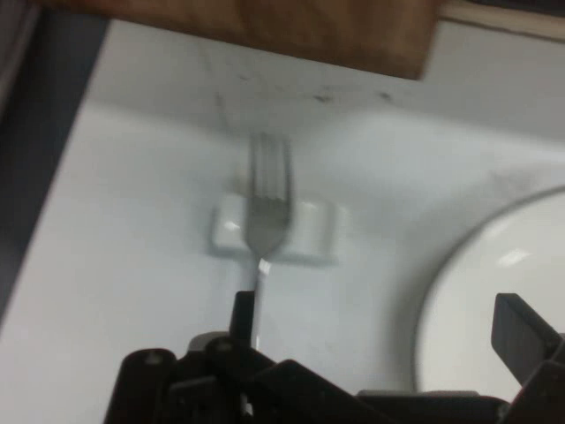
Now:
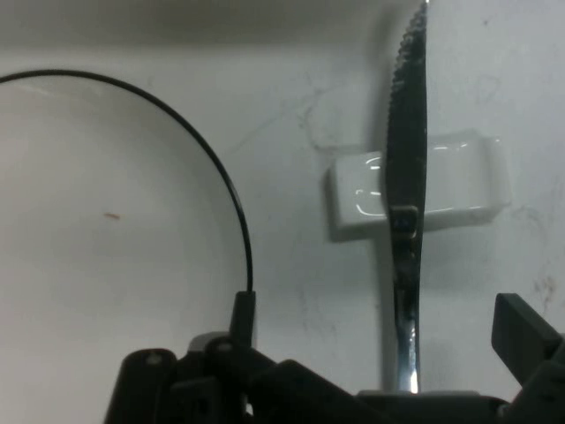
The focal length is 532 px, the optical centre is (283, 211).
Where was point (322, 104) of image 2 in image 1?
out of view
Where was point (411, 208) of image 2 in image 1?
out of view
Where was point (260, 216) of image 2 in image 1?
out of view
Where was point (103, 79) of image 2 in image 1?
out of view
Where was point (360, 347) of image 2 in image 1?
out of view
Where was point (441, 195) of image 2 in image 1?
out of view
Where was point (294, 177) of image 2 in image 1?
out of view
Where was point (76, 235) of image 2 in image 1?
out of view
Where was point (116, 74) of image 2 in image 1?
out of view
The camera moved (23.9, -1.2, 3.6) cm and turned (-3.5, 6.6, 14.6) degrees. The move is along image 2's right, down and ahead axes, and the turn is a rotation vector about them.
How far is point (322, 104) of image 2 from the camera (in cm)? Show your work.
Match in image 1: out of view, so can't triangulate
Depth by eye ≈ 24.9 cm
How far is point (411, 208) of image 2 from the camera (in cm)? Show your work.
Match in image 1: out of view, so can't triangulate
Depth by eye ≈ 22.4 cm
